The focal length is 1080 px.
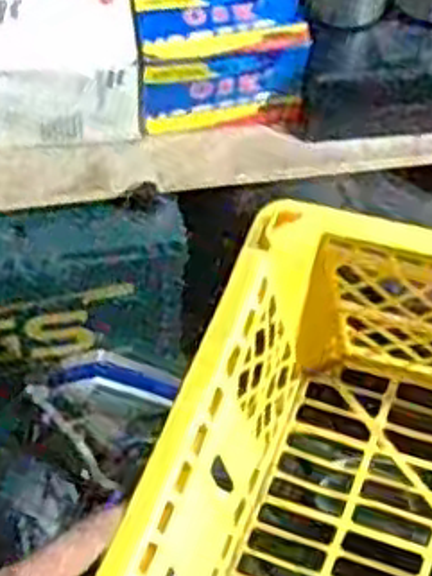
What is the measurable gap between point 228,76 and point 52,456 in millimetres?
292

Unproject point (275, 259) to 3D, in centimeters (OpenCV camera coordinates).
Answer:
(2.9, -1.4, 54.0)

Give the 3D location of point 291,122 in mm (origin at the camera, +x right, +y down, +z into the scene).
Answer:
(51, -112, 762)

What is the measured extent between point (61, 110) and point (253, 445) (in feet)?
0.89

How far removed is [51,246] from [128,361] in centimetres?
10.8

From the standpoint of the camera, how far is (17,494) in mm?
767

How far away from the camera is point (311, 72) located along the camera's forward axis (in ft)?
2.49

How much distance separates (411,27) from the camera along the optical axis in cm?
76.4

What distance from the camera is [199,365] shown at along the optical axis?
507mm

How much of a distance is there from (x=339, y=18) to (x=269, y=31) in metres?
0.05

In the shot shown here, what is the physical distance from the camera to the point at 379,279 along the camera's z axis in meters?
0.54

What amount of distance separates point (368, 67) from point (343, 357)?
23.9 centimetres

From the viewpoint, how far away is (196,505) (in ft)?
1.68

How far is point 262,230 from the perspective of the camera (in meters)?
0.54

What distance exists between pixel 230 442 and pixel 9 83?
0.30 metres

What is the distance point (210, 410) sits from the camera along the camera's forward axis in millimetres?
504

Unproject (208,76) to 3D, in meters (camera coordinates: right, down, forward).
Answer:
(-0.005, -0.139, 0.738)

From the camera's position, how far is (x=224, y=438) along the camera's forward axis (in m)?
0.53
